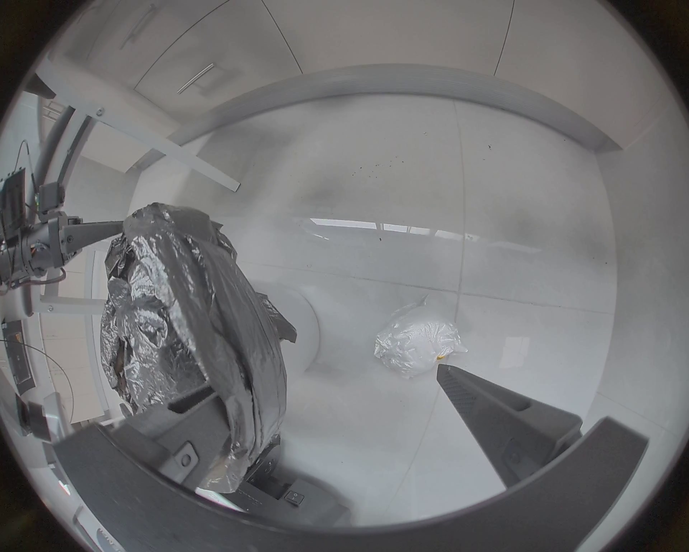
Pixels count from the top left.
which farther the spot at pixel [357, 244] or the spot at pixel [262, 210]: The spot at pixel [262, 210]
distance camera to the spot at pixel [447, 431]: 256 mm
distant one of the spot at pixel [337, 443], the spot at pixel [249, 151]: The spot at pixel [249, 151]
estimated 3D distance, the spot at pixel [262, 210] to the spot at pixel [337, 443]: 524 mm
